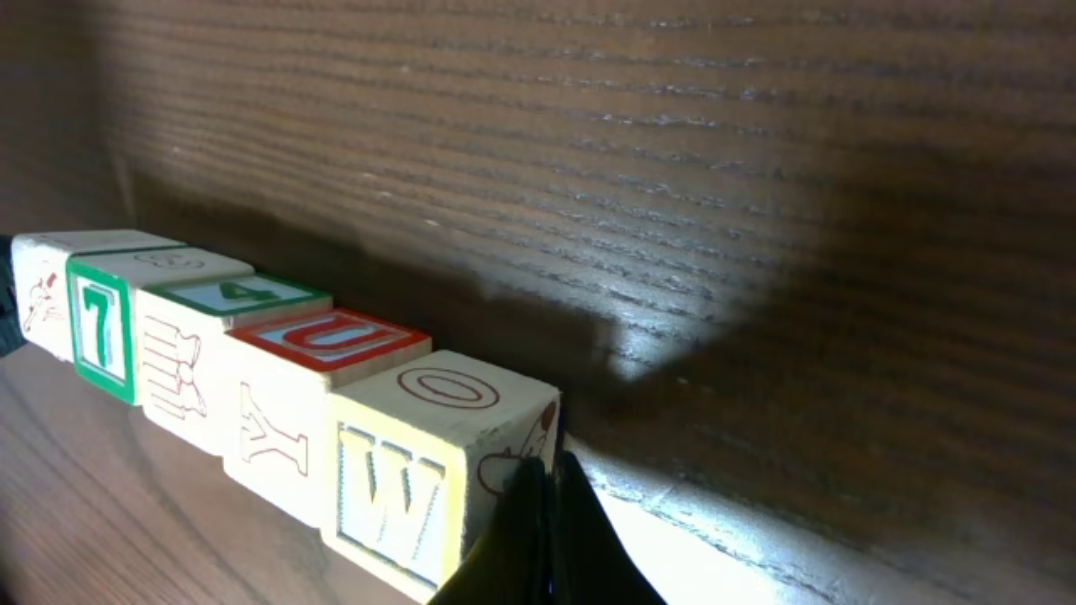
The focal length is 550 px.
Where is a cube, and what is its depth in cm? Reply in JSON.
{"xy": [434, 426], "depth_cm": 8.4}
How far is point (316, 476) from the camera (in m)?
0.094
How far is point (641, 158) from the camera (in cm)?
9.1
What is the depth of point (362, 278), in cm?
12.5
